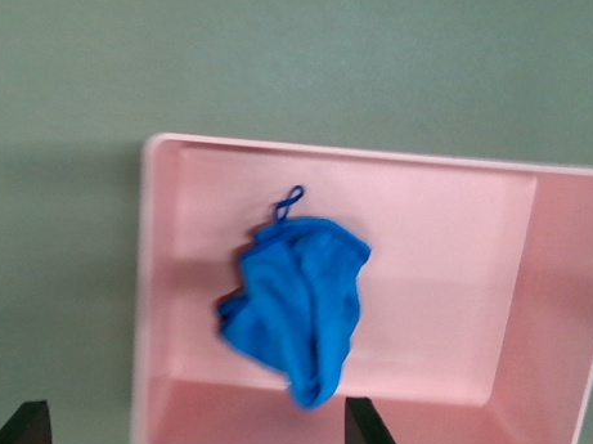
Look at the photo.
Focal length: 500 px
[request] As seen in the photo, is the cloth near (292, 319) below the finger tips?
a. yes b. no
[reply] b
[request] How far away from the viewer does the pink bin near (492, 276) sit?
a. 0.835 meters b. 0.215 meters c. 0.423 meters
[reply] c
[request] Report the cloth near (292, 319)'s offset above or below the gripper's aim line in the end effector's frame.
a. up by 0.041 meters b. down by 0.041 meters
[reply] b
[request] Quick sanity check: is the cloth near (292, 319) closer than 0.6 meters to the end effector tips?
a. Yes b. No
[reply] a
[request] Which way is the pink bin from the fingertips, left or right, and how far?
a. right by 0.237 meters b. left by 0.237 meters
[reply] a
